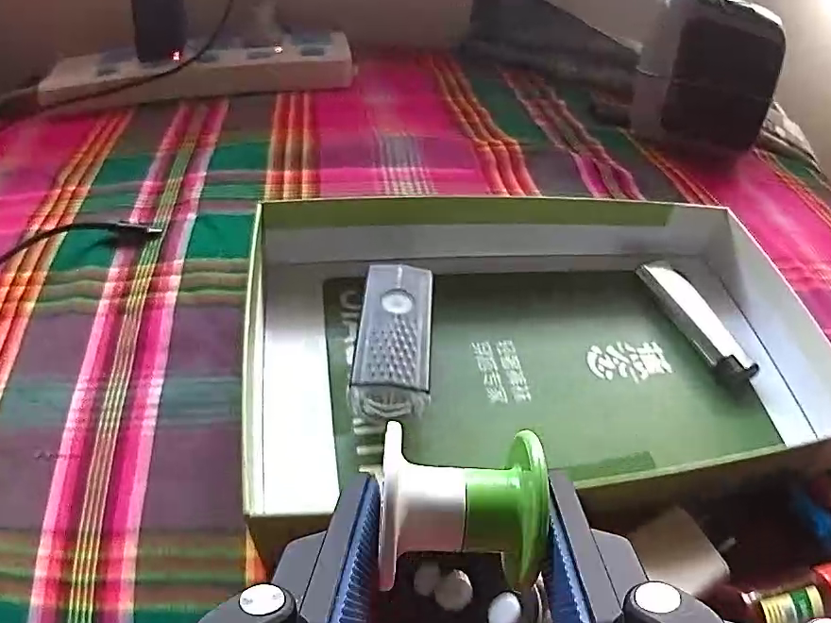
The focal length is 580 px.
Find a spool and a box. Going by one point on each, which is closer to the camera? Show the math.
Spool: at (430, 507), depth ~ 9.9 cm
Box: at (623, 410), depth ~ 22.5 cm
Comparison: 9.9 < 22.5
Closer: spool
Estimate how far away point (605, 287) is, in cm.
27.6
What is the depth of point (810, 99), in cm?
59.6
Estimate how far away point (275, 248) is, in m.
0.25
